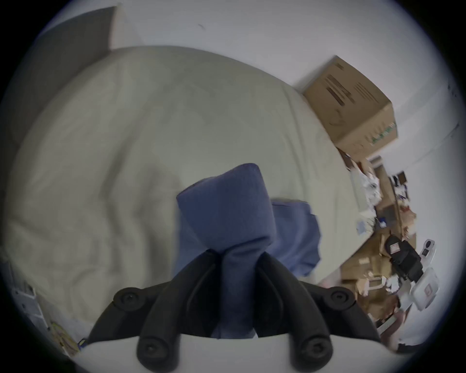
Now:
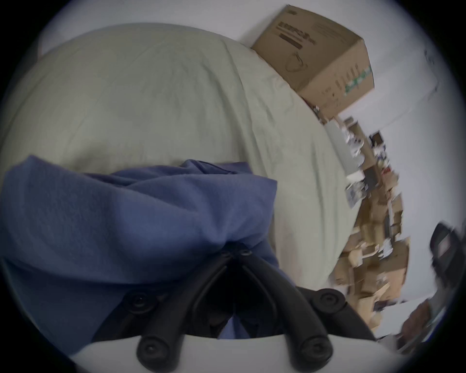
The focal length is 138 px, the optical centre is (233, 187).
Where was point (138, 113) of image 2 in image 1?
[272, 174]
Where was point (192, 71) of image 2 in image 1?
[283, 143]
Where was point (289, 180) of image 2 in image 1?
[321, 211]
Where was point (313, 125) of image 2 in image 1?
[341, 171]
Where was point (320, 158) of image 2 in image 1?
[340, 200]
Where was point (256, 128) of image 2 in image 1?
[310, 184]
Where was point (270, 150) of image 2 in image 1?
[315, 196]
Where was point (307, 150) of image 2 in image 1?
[333, 195]
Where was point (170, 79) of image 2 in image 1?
[277, 151]
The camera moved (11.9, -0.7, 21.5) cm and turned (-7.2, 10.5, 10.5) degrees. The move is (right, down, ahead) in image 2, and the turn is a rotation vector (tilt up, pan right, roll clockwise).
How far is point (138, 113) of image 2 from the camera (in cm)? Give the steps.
Match in image 1: (272, 174)
Lens distortion: too large to triangulate
Estimated depth ≈ 10.5 cm
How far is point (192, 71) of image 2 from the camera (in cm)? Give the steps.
Match in image 1: (283, 143)
Lens distortion: too large to triangulate
Estimated depth ≈ 17.2 cm
